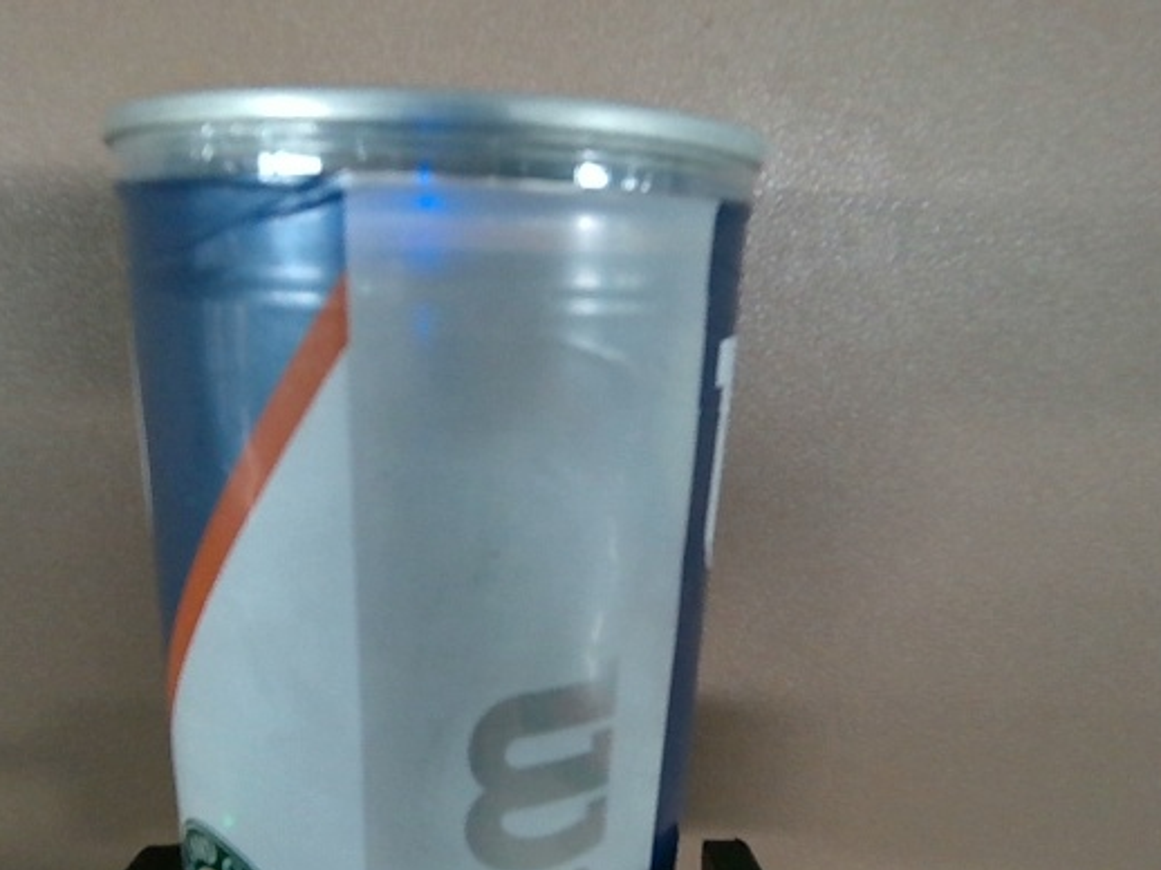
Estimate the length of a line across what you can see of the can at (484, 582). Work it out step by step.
True span ≈ 7.2 cm
Edges: (160, 582), (704, 582)
Span in pixels = 704 - 160 = 544 px
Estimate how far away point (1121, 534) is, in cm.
15.3
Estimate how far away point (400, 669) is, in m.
0.097
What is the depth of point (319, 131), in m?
0.084
